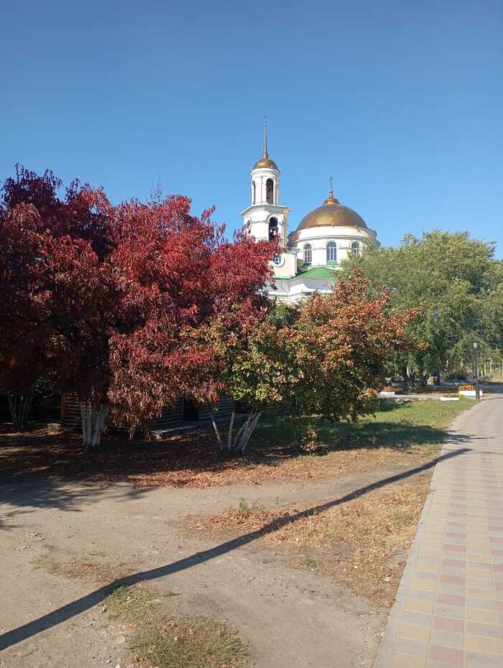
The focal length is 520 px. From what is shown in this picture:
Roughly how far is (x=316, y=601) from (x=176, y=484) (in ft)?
15.8

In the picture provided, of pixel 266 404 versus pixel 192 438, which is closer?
pixel 266 404

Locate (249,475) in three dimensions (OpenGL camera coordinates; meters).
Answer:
(-0.03, -2.61, -9.61)

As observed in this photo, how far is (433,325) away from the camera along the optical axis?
28750 millimetres

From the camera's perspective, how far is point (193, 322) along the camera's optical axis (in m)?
10.3

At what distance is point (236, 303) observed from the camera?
407 inches

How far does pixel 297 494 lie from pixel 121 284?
173 inches

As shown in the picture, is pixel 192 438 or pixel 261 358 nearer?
pixel 261 358

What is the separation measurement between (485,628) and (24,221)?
7894mm

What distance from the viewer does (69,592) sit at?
4.62 meters

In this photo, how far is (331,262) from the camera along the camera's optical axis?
55781mm

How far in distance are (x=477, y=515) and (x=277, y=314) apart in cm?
830

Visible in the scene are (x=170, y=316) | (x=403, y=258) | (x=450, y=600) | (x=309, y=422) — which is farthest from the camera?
(x=403, y=258)

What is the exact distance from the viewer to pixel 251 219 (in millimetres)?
50781

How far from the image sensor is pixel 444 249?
33.1m

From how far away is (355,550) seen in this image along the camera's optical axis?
18.6 feet

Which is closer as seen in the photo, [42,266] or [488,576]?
[488,576]

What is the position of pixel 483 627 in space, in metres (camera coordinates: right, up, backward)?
(1.76, -2.22, -3.94)

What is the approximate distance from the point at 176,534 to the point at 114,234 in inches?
242

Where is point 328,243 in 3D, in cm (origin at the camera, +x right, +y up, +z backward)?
(833, 972, -5616)

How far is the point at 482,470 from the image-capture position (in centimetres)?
982

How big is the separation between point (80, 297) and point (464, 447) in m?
9.54

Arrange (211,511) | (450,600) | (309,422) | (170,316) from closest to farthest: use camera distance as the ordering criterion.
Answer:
(450,600), (211,511), (170,316), (309,422)
